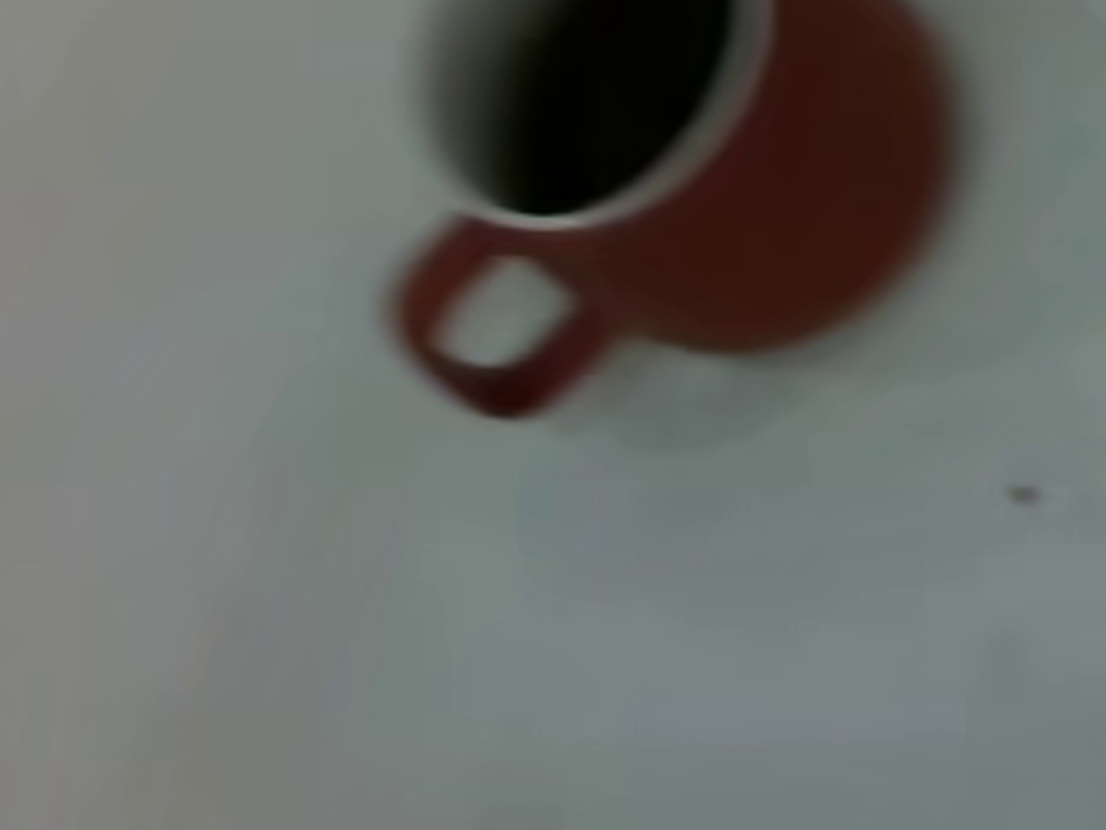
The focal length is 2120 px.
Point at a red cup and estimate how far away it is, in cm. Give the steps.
Pixel: (789, 201)
Endpoints: (431, 112), (944, 181)
Size in pixels = sqrt((944 - 431)**2 + (181 - 112)**2) = 518 px
True size ~ 11.3 cm
Depth = focal length * true size / size in pixels = 2120 * 11.3 / 518 = 46.2 cm
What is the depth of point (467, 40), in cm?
44.1
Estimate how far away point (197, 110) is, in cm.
58.6
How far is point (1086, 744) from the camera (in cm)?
44.1
